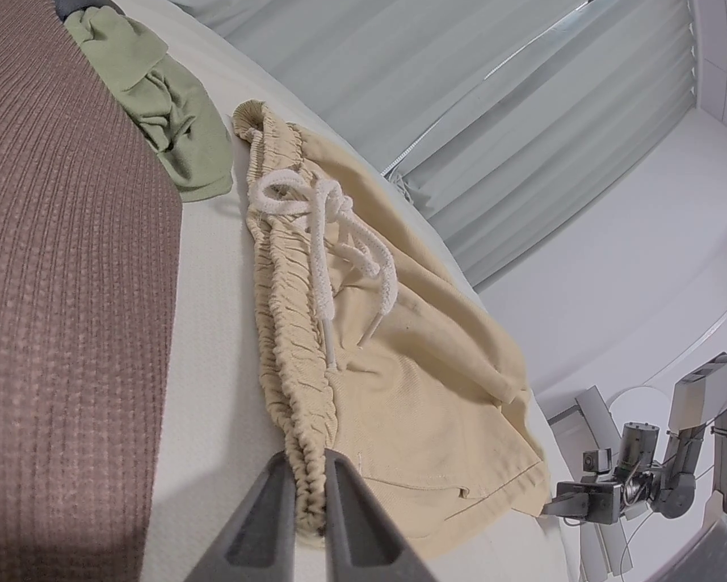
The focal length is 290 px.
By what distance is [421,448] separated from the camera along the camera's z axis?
0.492ft

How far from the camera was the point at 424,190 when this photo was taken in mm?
1469

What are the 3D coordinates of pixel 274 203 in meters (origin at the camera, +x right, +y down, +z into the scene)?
(-0.042, -0.042, 0.134)

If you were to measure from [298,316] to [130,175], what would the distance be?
0.078 metres

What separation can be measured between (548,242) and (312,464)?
8.030 ft

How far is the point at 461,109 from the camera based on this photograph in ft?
3.877

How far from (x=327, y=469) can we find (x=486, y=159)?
1.647 metres

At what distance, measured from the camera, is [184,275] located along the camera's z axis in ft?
0.317

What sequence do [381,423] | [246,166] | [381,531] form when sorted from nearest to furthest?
[381,531], [381,423], [246,166]

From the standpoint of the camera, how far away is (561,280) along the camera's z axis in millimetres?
1992

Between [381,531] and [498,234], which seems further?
[498,234]

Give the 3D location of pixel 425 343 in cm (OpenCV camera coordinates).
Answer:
(4.0, 3.3, 18.8)

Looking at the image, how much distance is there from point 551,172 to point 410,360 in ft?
6.346

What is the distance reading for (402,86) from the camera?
1.044 meters

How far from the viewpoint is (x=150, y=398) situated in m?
0.056

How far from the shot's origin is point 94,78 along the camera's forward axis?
66mm

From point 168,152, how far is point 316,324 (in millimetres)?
100

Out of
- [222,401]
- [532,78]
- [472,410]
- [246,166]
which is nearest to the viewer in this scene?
[222,401]

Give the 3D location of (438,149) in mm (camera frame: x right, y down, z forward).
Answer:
(375, -665, 1340)

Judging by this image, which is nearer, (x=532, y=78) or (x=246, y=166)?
(x=246, y=166)

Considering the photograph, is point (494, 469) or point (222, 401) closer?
point (222, 401)

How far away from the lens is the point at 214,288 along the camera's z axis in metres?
0.106

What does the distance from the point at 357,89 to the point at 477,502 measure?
1239 millimetres
